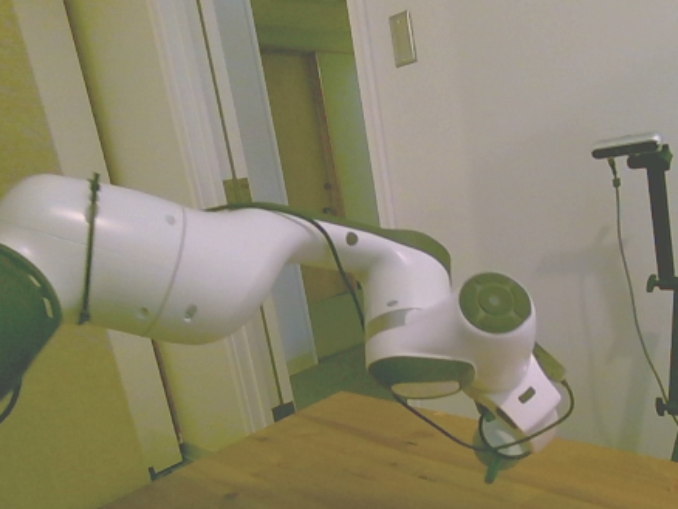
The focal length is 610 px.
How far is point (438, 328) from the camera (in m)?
0.586
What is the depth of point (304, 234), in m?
0.558
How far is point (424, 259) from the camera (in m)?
0.646
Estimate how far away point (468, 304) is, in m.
0.573
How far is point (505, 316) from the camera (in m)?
0.570
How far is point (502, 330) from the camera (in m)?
0.566
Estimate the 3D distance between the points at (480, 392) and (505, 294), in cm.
14.7
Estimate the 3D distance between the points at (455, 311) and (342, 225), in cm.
14.2
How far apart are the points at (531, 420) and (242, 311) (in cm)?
35.0
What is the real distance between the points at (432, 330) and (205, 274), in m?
0.222
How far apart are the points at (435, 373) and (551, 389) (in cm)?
16.6
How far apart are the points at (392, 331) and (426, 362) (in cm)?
4.7
